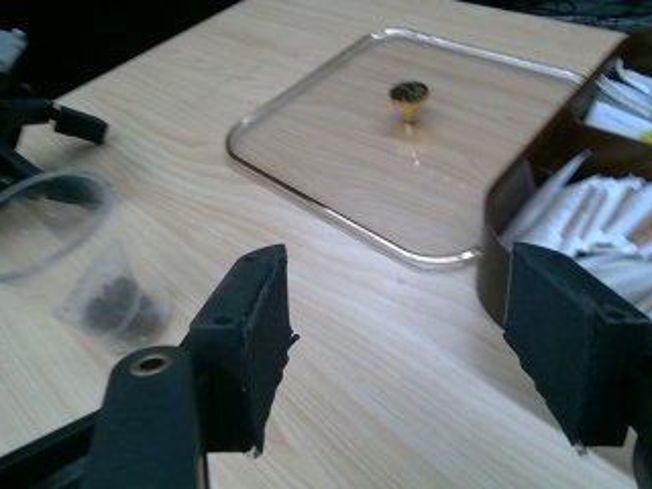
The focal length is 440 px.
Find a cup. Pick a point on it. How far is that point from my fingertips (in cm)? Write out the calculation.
Where the fingertips would meet: pixel (396, 278), depth ≈ 11.2 cm
Cup: pixel (43, 243), depth ≈ 33.4 cm
Ahead = object depth - fingertip depth = 33.4 - 11.2 = 22.2 cm
Right of the fingertips ≈ -25.1 cm
Down from the fingertips ≈ -1.0 cm
Distance = √(ahead² + right² + down²) = √(22.2² + (-25.1)² + (-1.0)²) = 33.5 cm
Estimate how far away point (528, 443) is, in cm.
20.7
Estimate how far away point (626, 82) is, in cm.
30.9
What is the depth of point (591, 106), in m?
0.287
